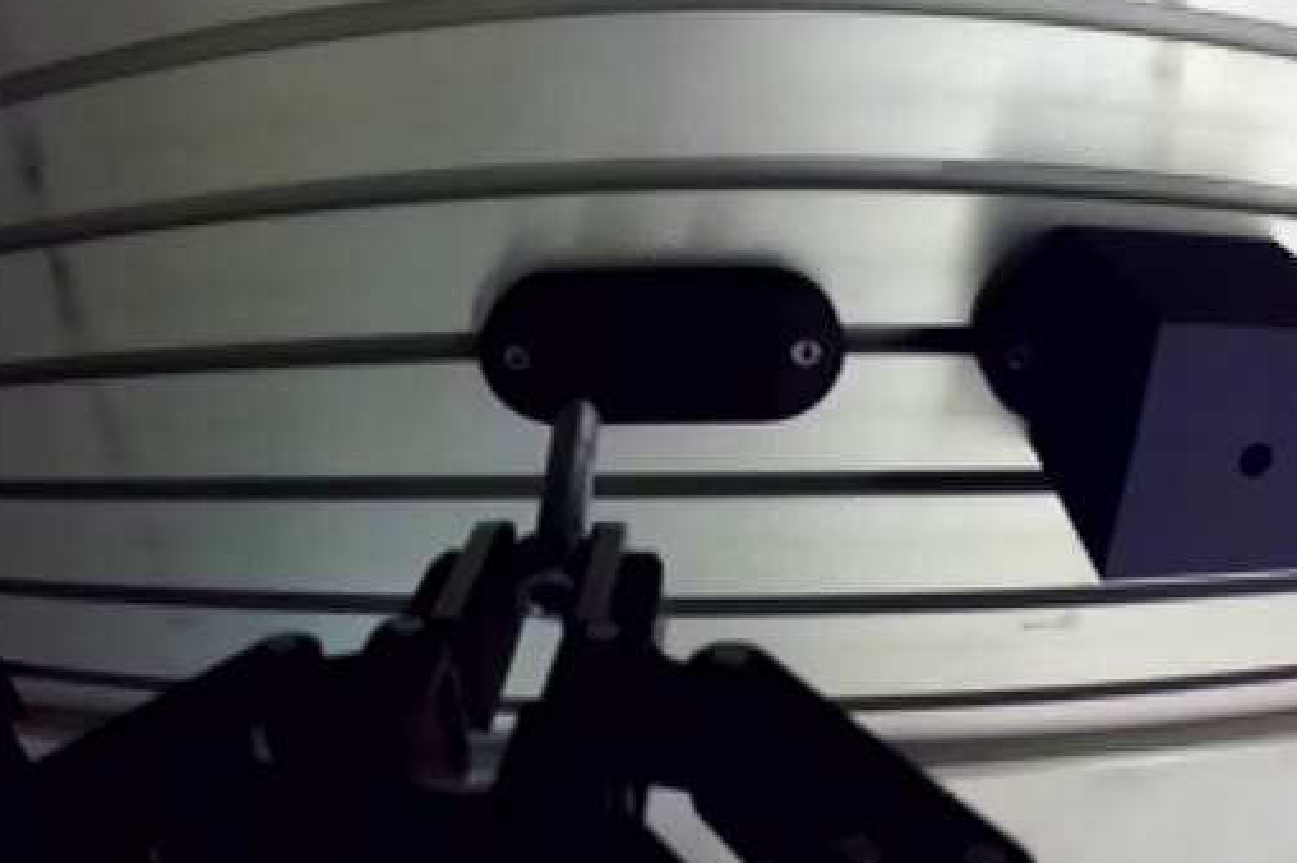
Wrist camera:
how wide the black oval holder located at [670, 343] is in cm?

4.4

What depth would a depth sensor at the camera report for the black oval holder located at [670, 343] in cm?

26.6

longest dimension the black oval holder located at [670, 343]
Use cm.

10.2

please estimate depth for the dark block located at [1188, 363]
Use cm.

21.0

